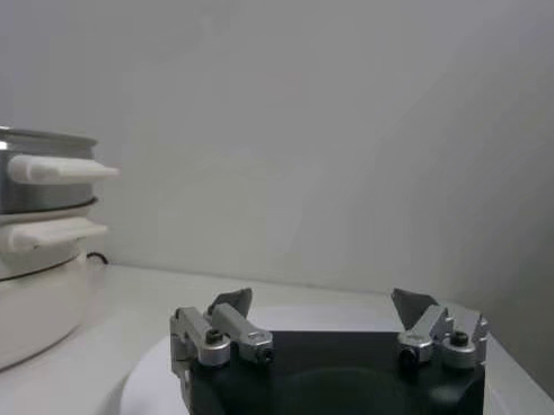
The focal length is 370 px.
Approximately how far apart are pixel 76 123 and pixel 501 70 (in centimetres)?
73.0

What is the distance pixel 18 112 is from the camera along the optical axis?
71.5cm

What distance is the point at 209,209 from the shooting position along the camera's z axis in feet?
2.176

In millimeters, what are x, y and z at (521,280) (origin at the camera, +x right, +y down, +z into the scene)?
(413, 123, 588)

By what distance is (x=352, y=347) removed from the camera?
15.3cm

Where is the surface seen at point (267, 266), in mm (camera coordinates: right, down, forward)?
(-15, 104, 654)

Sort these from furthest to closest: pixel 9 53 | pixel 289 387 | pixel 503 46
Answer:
pixel 9 53 > pixel 503 46 > pixel 289 387

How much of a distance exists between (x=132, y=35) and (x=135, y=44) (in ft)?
0.053

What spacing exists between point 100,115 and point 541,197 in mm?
766

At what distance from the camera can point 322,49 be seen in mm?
594

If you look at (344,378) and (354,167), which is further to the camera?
(354,167)

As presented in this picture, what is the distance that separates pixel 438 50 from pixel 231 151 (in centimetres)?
37.3

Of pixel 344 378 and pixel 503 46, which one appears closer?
pixel 344 378

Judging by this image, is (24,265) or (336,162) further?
(336,162)

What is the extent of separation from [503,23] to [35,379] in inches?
29.25

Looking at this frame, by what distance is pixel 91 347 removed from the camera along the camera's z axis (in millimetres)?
415

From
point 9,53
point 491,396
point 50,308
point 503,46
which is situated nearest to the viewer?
point 491,396

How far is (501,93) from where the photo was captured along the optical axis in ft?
1.812

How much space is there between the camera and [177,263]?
0.684m

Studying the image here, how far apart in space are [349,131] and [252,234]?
241 mm

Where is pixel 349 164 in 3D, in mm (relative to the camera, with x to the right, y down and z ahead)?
(121, -72, 609)

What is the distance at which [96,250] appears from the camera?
71.3 centimetres

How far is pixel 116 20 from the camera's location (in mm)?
661
